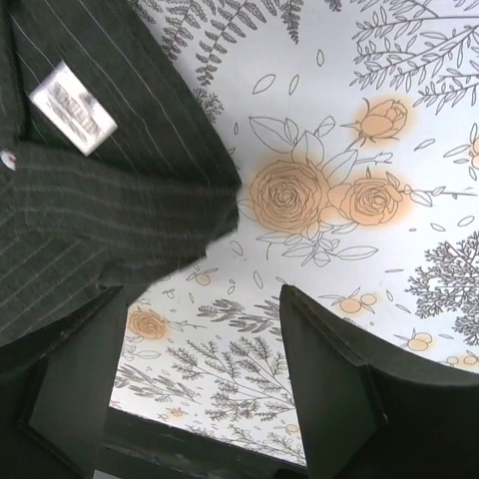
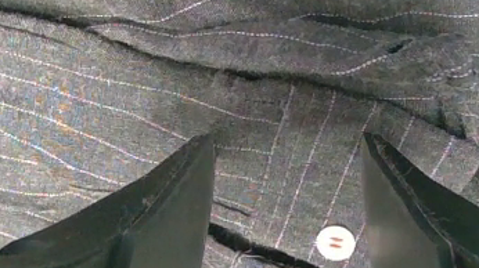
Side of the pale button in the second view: right.
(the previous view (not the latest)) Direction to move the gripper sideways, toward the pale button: left.
